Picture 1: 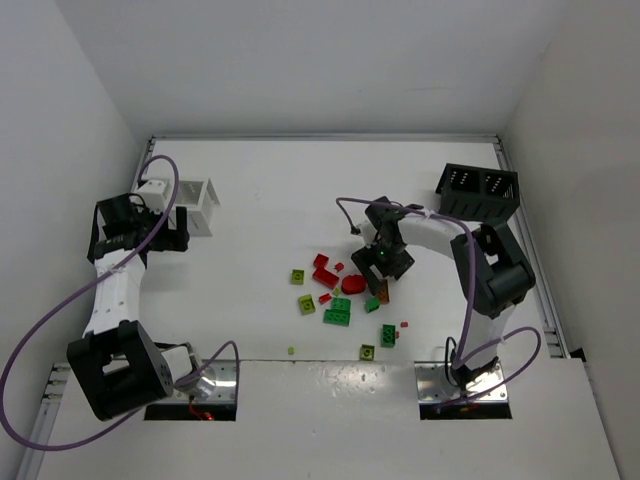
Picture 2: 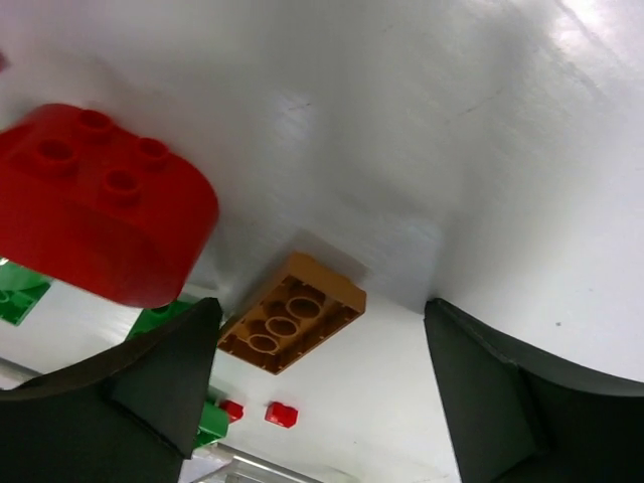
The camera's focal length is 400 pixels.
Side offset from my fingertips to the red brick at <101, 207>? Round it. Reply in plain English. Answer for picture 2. 5 centimetres left or so.
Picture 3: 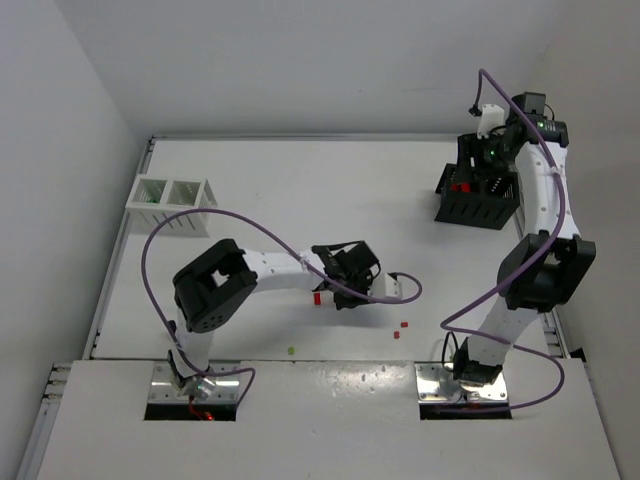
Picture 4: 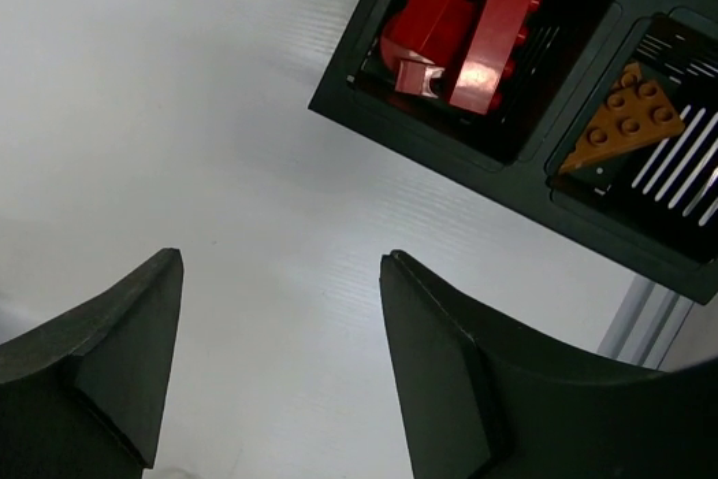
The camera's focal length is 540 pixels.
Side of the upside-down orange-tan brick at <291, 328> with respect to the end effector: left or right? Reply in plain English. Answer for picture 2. Going by the photo, left.
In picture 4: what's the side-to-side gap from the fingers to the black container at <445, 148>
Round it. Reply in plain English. Approximately 7 centimetres right.
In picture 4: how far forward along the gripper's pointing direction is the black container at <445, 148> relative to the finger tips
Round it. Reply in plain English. Estimated 7 centimetres.
